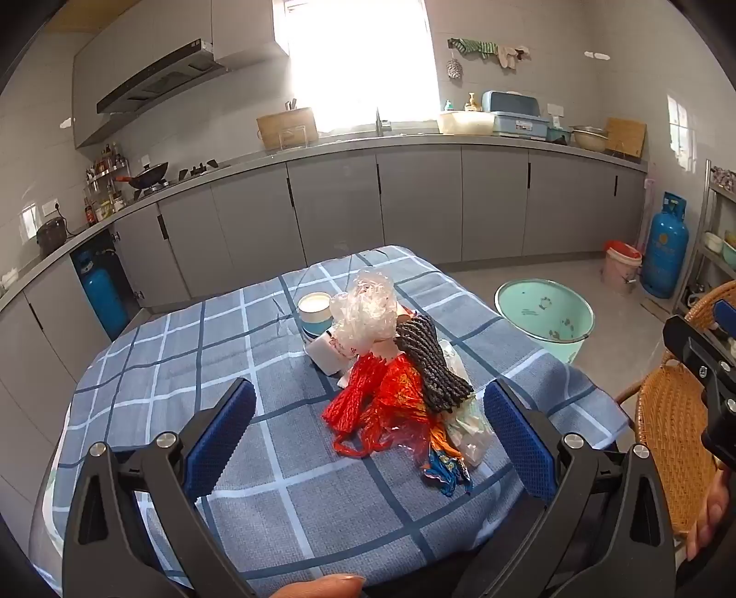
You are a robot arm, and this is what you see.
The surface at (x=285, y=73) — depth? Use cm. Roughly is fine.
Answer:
132 cm
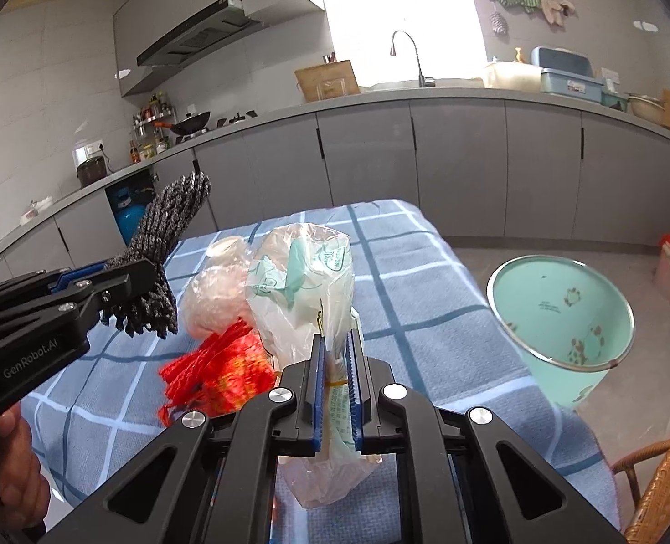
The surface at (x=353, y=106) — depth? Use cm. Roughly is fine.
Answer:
107 cm
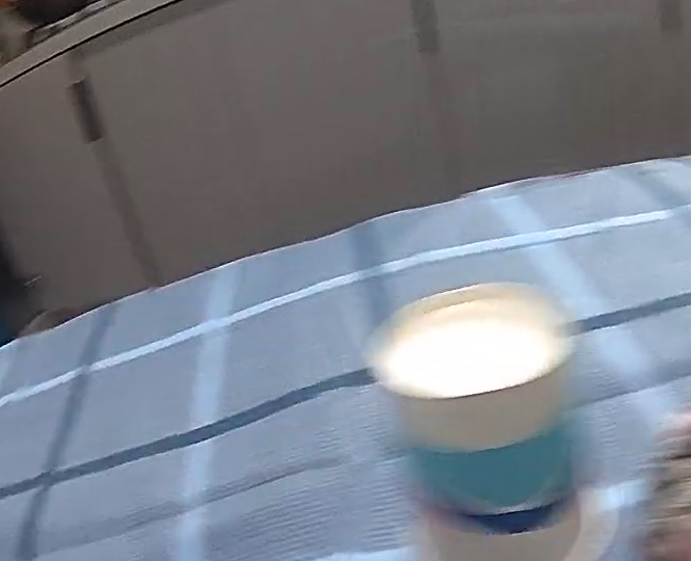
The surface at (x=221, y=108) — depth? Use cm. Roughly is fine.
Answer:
131 cm
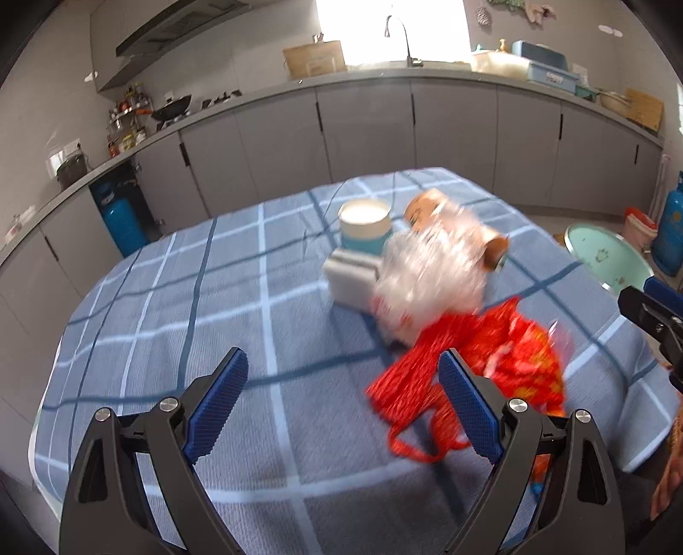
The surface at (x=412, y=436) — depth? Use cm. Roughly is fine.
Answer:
16 cm
